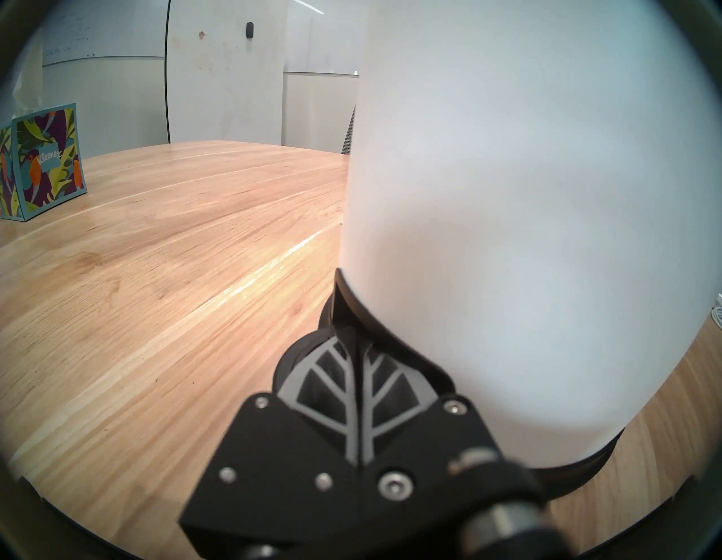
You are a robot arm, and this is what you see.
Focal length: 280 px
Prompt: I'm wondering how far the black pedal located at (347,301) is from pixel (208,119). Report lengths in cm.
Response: 239.4

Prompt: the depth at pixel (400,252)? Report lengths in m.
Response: 0.079

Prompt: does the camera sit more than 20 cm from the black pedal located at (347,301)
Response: no

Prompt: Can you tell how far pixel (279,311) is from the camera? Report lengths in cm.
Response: 16.4

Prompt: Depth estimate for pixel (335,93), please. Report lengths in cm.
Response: 245.7

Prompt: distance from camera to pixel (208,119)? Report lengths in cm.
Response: 188.4

